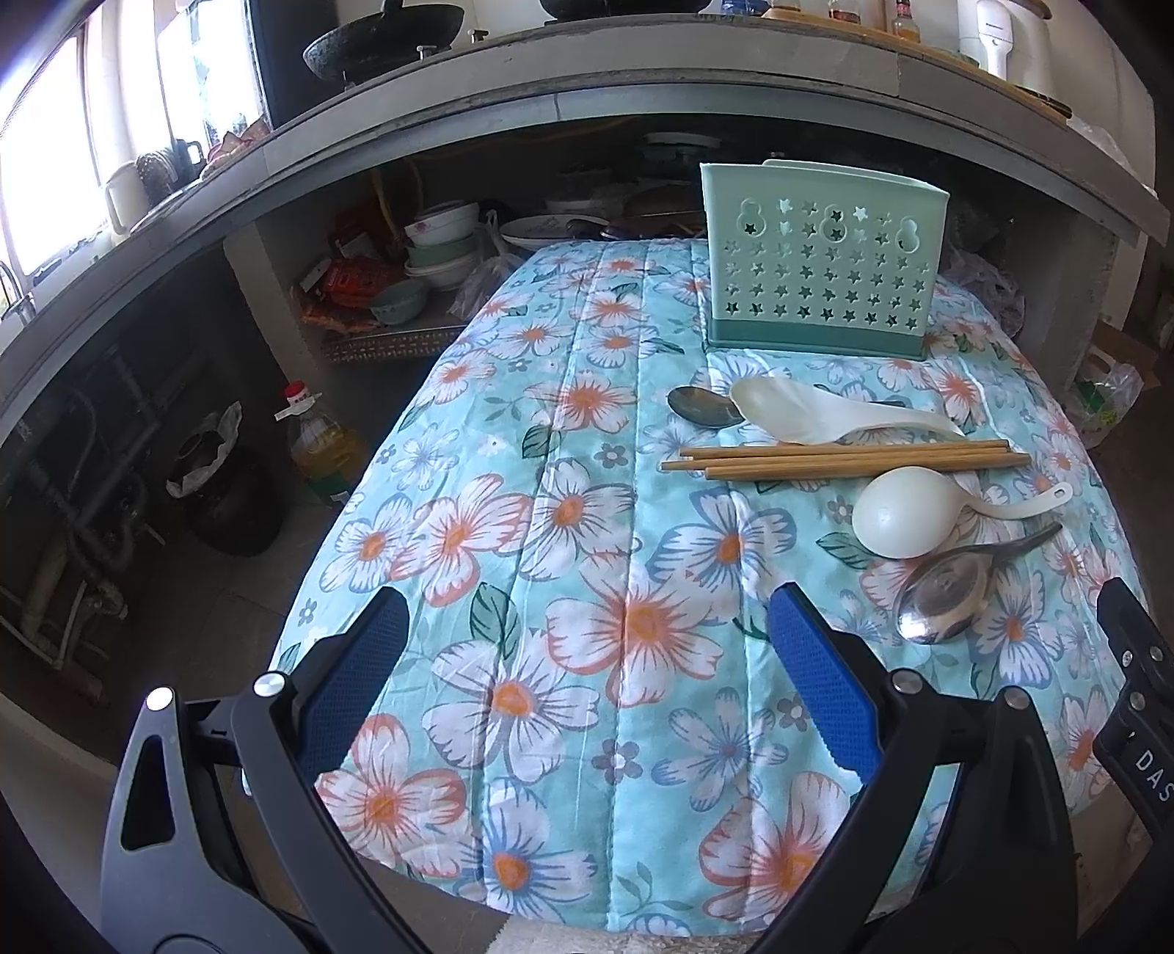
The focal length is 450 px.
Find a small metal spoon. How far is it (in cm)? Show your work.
Location: (700, 406)
Edge pixels: (668, 393), (740, 423)
Span in the image = sqrt((740 - 668)^2 + (423 - 393)^2) = 78 px
Real span: about 4.9 cm
Depth = focal length * real span / span in the image = 450 * 4.9 / 78 = 28.3 cm
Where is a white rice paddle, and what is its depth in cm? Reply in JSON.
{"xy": [815, 418], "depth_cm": 25.5}
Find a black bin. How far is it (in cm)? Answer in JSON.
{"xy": [227, 492], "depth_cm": 72.4}
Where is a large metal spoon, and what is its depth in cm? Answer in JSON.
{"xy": [946, 587], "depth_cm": 15.4}
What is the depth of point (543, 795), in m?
0.130
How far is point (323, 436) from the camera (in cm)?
77.5
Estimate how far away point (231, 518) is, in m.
0.736
